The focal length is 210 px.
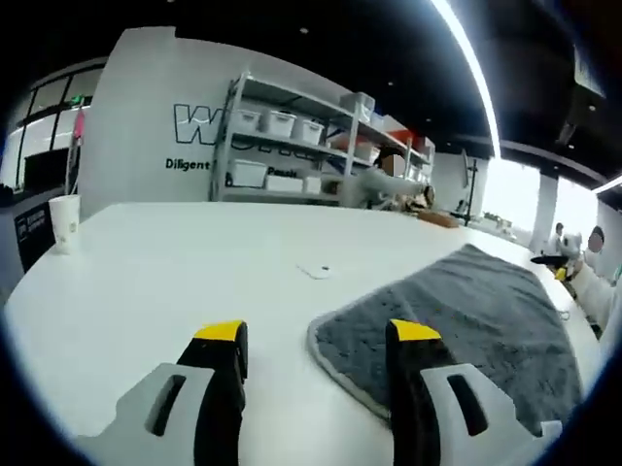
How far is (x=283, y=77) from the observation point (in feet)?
7.265

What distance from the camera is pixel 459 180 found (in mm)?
4689

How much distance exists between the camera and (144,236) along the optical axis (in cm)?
27.8

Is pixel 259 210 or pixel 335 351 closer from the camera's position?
pixel 335 351

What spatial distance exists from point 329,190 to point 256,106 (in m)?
1.613

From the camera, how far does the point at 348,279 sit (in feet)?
0.885

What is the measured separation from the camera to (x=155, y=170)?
1.655 metres

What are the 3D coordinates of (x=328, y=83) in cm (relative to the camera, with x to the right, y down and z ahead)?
(20.2, -237.3, 266.7)

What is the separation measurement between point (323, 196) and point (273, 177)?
649 millimetres

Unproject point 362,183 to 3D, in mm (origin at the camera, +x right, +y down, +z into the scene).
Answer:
(396, -414, 1690)

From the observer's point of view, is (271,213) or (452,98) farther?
(452,98)

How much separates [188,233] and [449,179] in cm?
636.2

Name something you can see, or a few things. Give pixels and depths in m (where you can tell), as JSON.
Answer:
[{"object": "grey towel", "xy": [466, 311], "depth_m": 0.196}, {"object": "white table", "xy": [175, 282], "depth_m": 0.182}, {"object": "paper cup", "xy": [65, 220]}]

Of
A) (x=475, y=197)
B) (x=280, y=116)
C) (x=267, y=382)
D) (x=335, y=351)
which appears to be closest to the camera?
(x=267, y=382)

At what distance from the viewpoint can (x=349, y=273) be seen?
11.37 inches

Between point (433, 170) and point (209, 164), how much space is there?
592.6cm

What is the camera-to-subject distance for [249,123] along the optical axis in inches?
69.81

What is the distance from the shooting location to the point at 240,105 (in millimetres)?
1992
